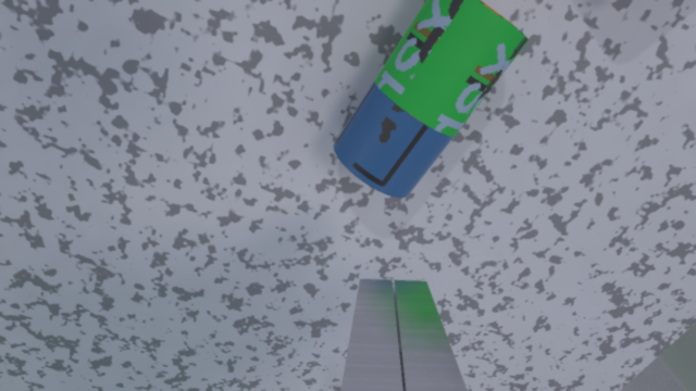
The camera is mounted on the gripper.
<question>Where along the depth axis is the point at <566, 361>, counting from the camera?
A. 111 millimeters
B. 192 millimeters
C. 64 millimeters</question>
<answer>B</answer>
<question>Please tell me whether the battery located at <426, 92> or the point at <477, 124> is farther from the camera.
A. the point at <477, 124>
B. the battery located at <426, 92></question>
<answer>A</answer>
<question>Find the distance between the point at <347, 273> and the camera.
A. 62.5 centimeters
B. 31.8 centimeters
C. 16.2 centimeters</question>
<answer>C</answer>
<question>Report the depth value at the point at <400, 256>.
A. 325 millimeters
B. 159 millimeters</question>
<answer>B</answer>
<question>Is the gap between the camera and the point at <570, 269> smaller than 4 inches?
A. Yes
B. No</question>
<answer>B</answer>
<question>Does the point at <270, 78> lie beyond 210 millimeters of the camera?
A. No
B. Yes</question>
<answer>A</answer>
